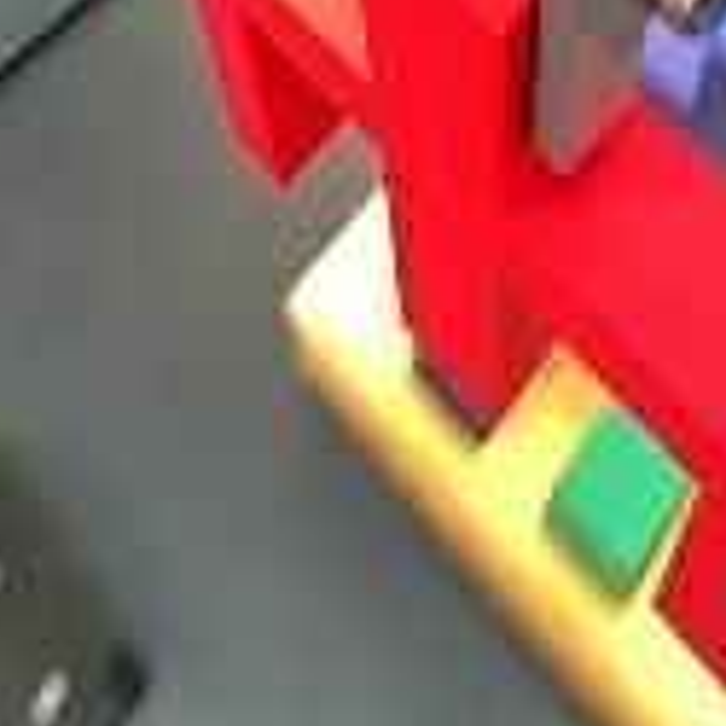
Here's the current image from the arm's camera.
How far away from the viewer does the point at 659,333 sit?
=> 0.140 m.
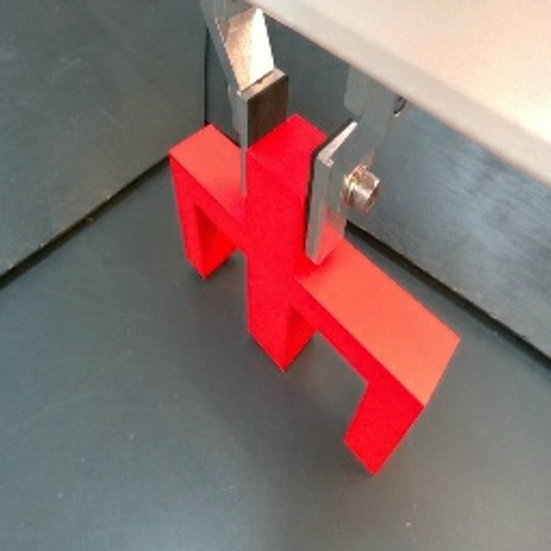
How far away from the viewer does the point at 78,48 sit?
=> 0.255 m.
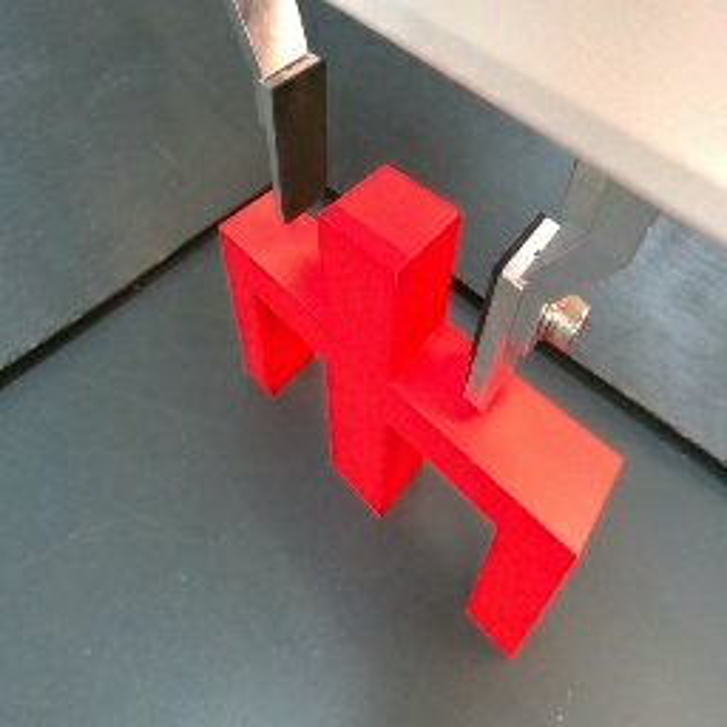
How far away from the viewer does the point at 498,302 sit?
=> 0.110 m.
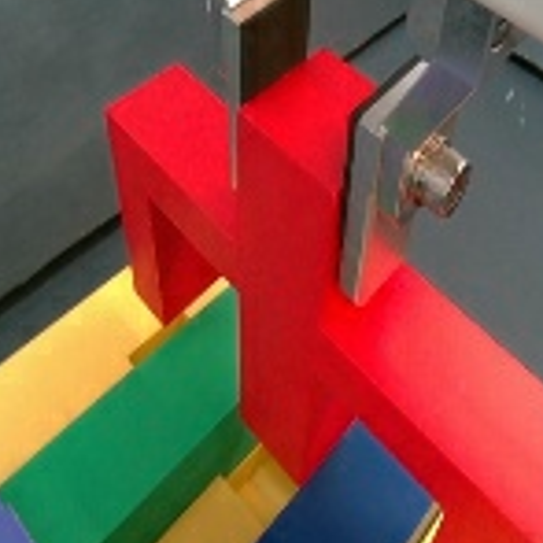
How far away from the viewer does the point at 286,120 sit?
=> 0.135 m.
